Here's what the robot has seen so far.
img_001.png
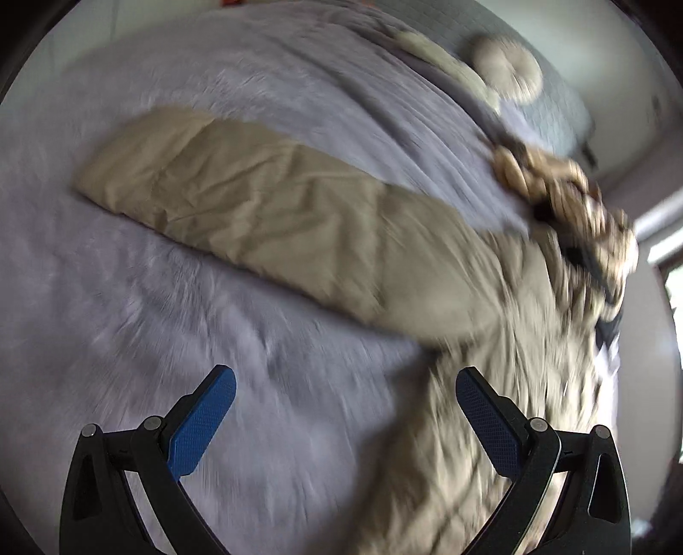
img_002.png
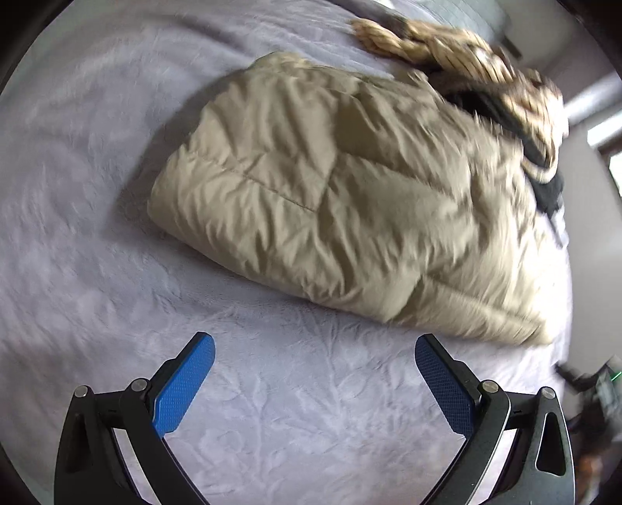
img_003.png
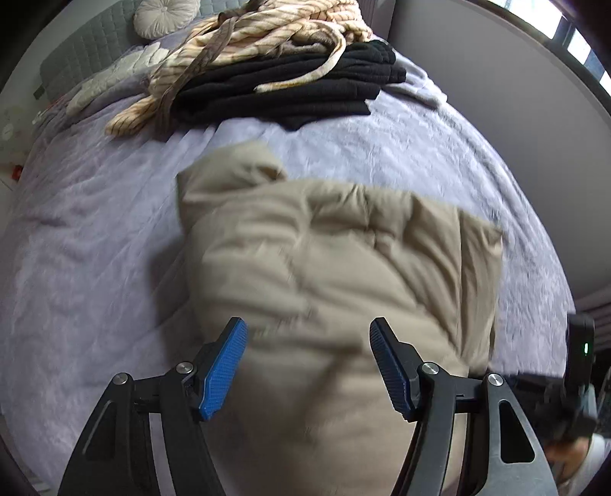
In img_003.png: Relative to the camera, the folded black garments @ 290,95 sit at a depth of 12.5 inches.
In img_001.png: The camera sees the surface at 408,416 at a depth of 6.7 inches.
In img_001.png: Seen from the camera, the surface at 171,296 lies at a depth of 5.2 inches.
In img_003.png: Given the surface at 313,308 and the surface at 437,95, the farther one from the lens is the surface at 437,95.
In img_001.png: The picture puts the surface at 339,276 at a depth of 6.6 inches.
